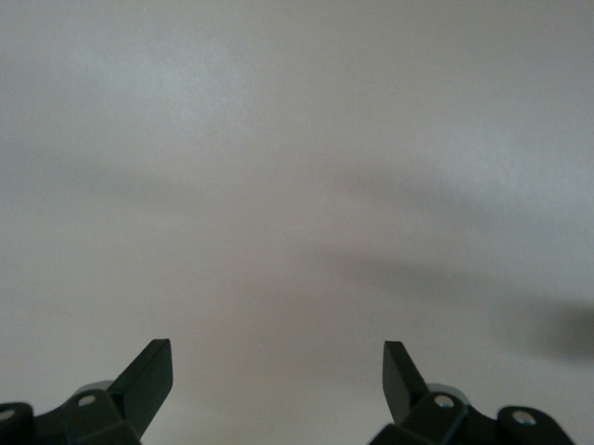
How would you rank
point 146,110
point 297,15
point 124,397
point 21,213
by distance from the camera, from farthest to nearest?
point 21,213 > point 146,110 > point 297,15 > point 124,397

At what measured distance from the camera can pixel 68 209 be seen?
41.4 cm

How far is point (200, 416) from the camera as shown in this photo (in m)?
0.483

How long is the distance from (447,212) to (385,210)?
2.81 inches

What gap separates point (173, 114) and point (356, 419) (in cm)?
44.7

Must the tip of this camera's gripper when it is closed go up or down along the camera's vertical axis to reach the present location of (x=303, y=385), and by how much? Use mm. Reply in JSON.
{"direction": "down", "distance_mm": 146}

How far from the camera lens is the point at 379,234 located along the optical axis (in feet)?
1.367

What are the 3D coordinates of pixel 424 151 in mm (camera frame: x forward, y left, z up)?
(392, -136, 82)

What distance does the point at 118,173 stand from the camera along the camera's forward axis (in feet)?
1.320

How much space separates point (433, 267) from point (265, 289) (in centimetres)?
20.2

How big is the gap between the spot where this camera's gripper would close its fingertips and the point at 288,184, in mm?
263

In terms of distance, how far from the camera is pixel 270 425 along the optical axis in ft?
1.594

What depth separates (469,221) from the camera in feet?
1.349

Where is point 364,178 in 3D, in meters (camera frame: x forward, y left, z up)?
(0.401, -0.072, 0.053)

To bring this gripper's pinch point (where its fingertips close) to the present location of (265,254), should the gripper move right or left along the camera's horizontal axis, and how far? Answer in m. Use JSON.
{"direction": "left", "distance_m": 0.030}

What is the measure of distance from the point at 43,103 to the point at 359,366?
479 millimetres

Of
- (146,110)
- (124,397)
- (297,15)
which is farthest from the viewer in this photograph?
(146,110)

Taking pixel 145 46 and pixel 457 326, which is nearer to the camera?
pixel 145 46

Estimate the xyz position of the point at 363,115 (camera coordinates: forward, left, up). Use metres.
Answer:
(0.384, -0.068, 0.119)

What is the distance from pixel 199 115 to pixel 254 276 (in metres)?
0.193

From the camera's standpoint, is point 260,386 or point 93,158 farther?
point 260,386

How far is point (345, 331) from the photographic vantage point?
1.472ft

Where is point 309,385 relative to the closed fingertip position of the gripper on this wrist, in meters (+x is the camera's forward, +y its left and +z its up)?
(0.304, -0.023, -0.146)

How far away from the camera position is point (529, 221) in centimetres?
41.1

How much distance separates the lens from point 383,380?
15.1cm

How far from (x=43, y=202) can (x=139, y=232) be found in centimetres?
11.5
